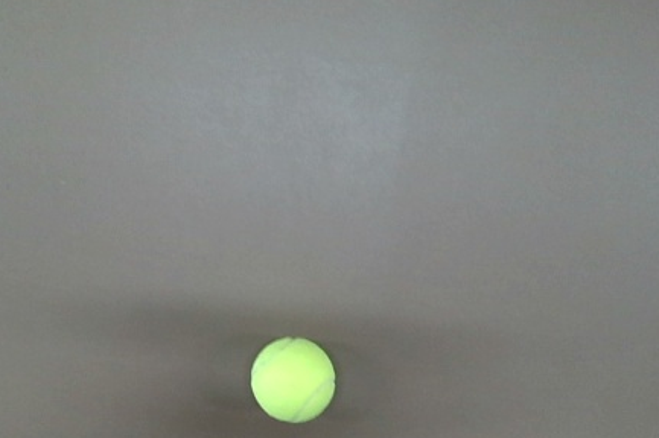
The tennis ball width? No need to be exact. 63 mm
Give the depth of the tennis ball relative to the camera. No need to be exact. 445 mm
